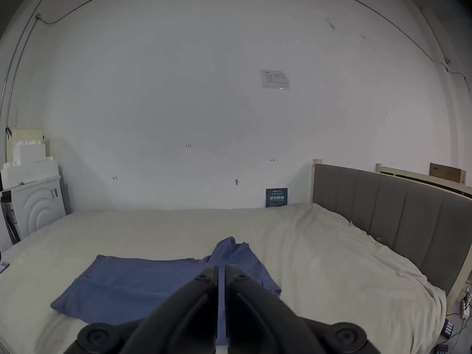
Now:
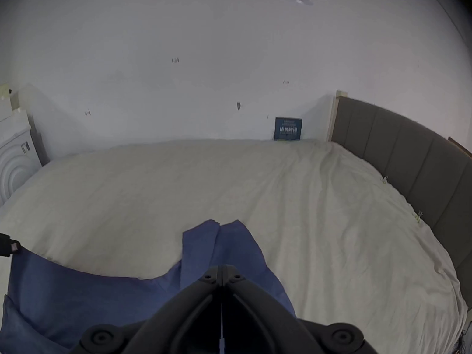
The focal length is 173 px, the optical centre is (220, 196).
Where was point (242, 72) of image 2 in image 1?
[238, 155]
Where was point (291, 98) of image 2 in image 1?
[276, 172]
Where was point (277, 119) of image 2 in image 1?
[267, 190]
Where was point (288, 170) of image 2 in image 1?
[272, 228]
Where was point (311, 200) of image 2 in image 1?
[286, 245]
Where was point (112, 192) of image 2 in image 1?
[143, 242]
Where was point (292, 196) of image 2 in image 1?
[273, 244]
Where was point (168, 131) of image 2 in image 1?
[181, 201]
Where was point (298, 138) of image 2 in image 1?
[285, 204]
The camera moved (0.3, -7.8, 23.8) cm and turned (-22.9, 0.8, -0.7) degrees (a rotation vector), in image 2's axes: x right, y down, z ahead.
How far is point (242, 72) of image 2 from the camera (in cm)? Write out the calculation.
Match in image 1: (238, 155)
Lens distortion: too large to triangulate
Depth by eye ≈ 77.9 cm
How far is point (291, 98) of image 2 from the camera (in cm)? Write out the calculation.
Match in image 1: (276, 172)
Lens distortion: too large to triangulate
Depth by eye ≈ 85.2 cm
